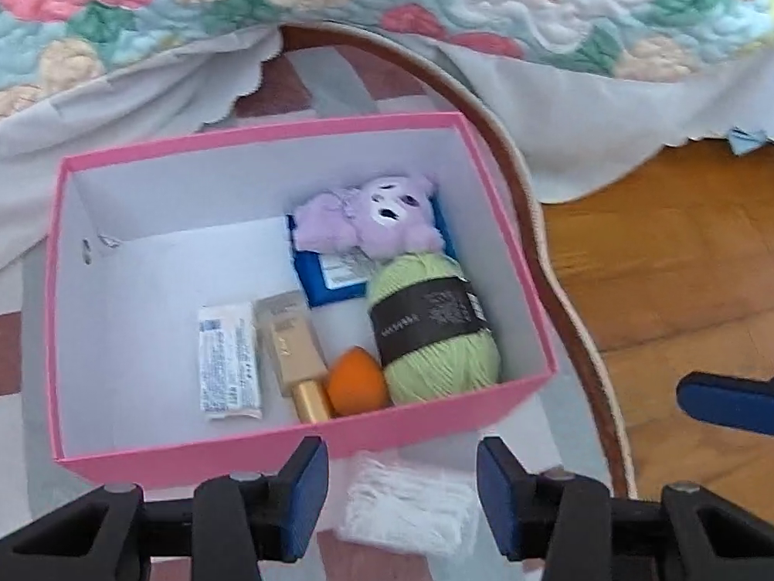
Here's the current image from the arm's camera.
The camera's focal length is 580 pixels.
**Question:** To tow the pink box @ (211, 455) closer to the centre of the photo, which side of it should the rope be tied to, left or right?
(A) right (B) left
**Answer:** (A) right

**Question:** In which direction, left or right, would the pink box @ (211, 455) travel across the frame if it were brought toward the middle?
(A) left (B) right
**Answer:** (B) right

